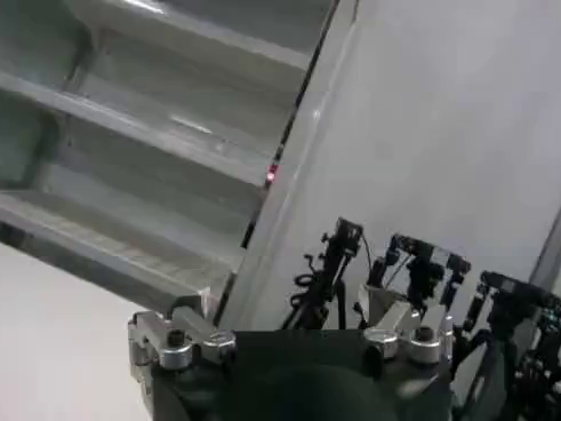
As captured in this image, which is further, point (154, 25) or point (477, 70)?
point (477, 70)

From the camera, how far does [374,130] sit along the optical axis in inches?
59.83

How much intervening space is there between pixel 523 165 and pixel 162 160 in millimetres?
1406

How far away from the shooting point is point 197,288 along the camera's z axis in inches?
40.90

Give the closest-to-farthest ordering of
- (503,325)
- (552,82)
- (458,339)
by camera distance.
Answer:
(503,325) < (458,339) < (552,82)

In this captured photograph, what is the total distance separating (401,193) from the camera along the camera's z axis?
152.2cm

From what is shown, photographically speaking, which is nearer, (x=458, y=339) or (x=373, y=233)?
(x=458, y=339)

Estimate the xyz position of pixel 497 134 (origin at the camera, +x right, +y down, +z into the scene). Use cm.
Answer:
(85.8, -30.0, 149.6)

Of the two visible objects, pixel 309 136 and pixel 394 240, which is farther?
pixel 309 136

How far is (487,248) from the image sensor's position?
151.9 centimetres

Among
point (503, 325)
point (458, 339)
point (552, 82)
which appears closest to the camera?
point (503, 325)

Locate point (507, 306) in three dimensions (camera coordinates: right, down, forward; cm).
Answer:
(65.7, 27.6, 108.4)

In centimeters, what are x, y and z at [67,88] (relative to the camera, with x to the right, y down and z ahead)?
(-80.9, -46.2, 143.2)

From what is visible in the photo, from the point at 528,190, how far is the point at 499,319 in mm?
661

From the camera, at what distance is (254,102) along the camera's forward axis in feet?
4.65

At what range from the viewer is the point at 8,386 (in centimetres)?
36.0

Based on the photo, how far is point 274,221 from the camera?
4.777 ft

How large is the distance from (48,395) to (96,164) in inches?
48.38

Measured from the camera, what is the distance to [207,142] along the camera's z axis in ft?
4.60

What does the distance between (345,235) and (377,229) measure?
54.1 cm

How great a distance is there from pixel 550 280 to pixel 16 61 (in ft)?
6.82

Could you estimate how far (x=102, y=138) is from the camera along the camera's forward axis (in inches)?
56.76

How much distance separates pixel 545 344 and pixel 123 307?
104.1cm
